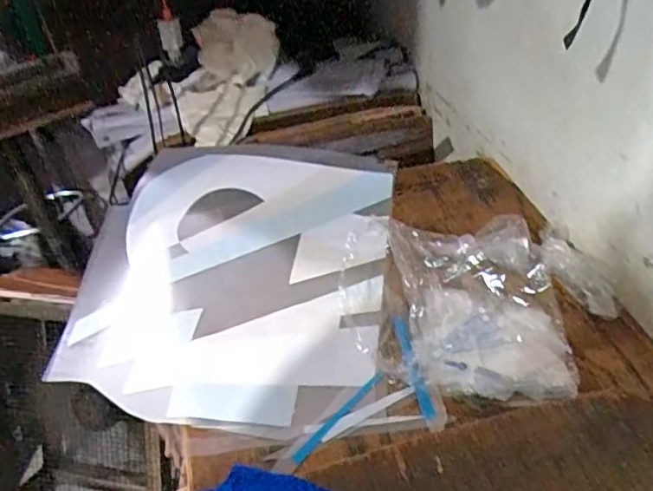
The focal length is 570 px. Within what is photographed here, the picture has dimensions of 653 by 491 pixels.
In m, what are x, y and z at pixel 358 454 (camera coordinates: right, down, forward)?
(0.036, 0.228, 0.626)

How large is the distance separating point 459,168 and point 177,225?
519mm

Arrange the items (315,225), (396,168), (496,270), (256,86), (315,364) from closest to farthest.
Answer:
(315,364)
(496,270)
(315,225)
(396,168)
(256,86)

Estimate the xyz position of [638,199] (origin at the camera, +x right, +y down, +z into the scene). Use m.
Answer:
(0.395, -0.058, 0.724)

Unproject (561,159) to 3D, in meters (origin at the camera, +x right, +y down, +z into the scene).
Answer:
(0.361, -0.132, 0.878)

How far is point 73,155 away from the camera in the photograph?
2.053 meters

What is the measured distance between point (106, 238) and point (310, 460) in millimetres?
507

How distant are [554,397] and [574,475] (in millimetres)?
109

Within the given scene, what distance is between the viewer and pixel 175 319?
32.80 inches

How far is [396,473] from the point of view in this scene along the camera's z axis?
596 mm

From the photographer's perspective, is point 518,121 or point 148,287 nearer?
point 148,287

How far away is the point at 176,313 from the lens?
0.837 m

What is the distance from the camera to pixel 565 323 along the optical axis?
76.9 cm

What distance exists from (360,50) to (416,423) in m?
0.991

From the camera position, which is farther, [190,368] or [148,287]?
[148,287]

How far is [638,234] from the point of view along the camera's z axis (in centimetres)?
74.0

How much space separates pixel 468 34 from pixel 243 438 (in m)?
0.820

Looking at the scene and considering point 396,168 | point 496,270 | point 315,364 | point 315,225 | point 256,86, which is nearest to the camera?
point 315,364

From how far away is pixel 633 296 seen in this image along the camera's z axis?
0.758 metres

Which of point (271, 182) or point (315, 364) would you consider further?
point (271, 182)

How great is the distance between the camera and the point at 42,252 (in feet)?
5.940

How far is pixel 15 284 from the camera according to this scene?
50.31 inches

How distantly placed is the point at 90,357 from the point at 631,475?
27.58 inches
